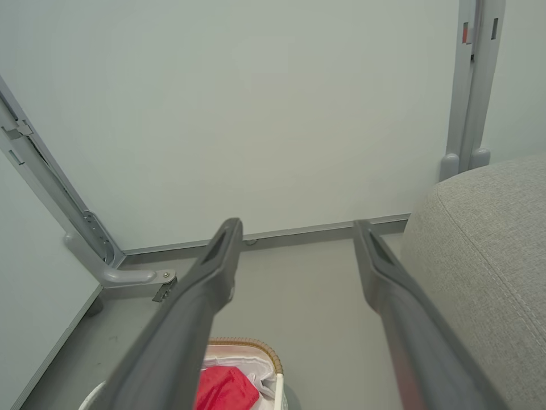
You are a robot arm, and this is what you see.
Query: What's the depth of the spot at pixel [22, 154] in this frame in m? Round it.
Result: 0.63
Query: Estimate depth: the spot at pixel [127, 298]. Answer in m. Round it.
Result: 0.84
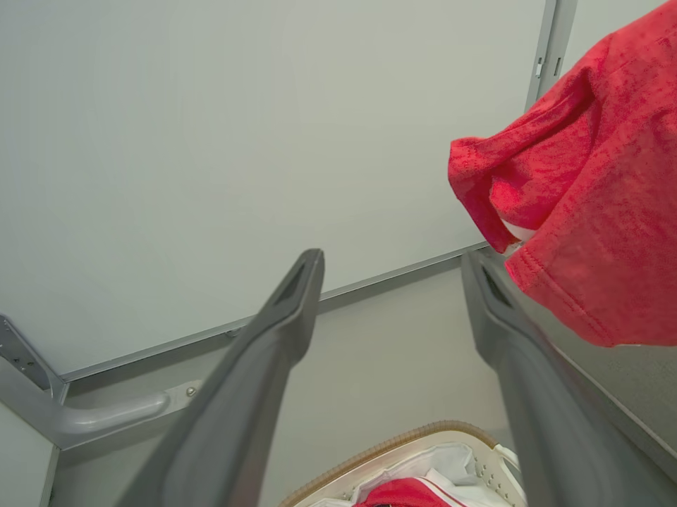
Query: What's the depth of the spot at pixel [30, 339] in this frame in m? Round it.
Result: 0.58
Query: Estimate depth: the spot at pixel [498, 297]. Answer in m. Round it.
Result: 0.08
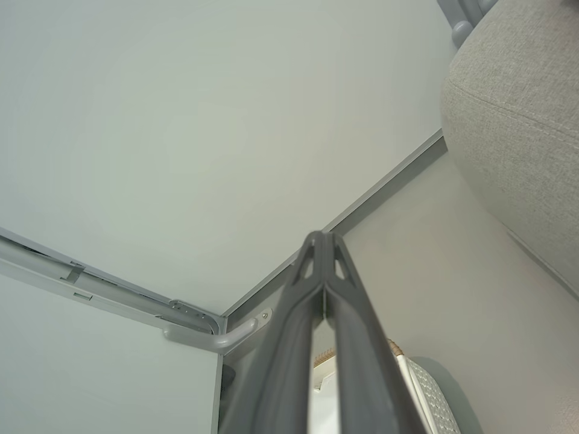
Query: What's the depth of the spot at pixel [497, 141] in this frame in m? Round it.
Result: 0.25
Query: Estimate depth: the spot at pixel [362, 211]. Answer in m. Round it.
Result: 0.82
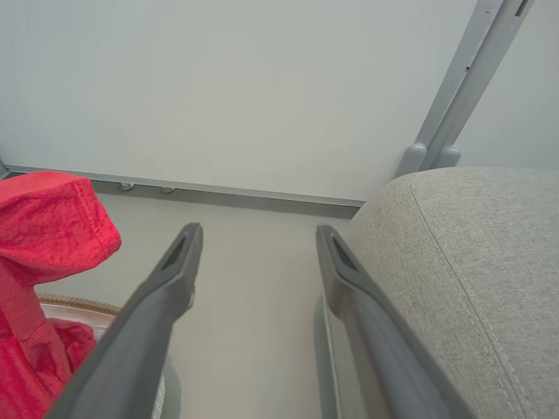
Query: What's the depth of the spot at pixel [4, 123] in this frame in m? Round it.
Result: 0.56
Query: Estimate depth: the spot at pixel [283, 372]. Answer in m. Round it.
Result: 0.46
